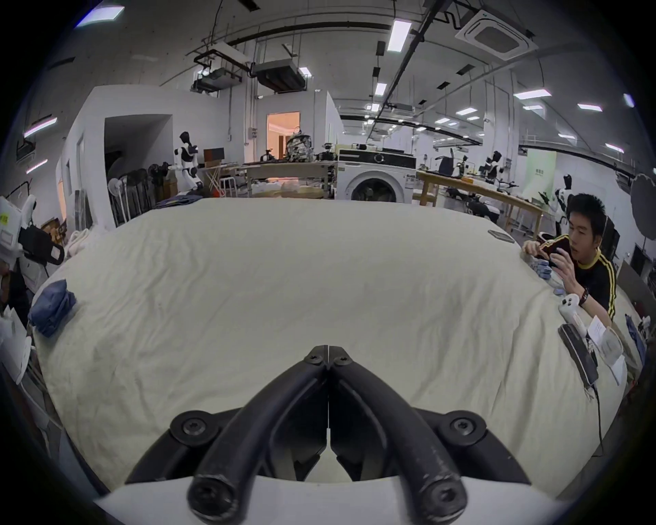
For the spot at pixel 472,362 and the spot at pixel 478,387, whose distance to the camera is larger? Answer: Farther: the spot at pixel 472,362
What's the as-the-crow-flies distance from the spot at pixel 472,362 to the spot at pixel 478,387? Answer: That's roughly 1.5 inches.
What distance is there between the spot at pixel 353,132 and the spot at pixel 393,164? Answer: Roughly 296.5 inches.
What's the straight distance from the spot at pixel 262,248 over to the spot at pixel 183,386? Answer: Approximately 13.5 inches.
